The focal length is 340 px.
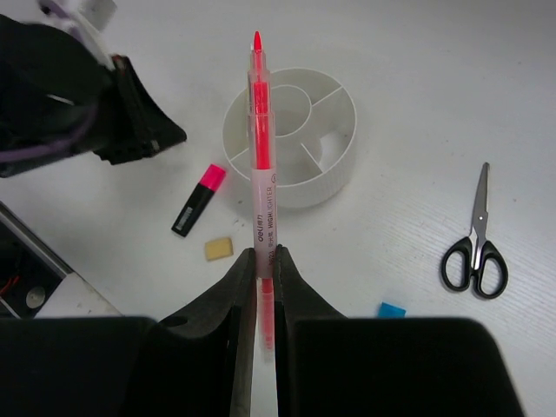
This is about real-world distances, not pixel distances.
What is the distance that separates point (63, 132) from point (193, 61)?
1.202 ft

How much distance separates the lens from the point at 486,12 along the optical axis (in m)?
0.47

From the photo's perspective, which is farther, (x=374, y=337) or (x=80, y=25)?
(x=80, y=25)

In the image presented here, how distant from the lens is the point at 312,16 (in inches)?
20.91

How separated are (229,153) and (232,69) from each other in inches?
8.67

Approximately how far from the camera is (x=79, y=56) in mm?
230

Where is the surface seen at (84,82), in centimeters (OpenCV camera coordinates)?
(-13.1, -8.6, 22.8)

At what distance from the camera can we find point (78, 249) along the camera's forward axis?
1.595ft

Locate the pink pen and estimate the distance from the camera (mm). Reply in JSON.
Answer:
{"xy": [262, 174], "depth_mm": 123}

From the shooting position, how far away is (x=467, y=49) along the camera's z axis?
1.493 ft

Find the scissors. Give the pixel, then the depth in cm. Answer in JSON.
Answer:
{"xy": [475, 248], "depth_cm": 36.9}

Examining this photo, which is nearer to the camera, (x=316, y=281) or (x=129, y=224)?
(x=316, y=281)

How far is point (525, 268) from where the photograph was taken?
0.36 metres

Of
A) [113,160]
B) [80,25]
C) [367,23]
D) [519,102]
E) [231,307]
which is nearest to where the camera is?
[231,307]

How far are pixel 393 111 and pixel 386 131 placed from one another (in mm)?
31

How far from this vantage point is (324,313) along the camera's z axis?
78mm

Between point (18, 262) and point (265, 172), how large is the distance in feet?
1.73

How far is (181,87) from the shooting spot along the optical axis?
21.40 inches

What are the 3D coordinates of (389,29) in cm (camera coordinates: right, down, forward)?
(15.9, -26.2, 49.2)
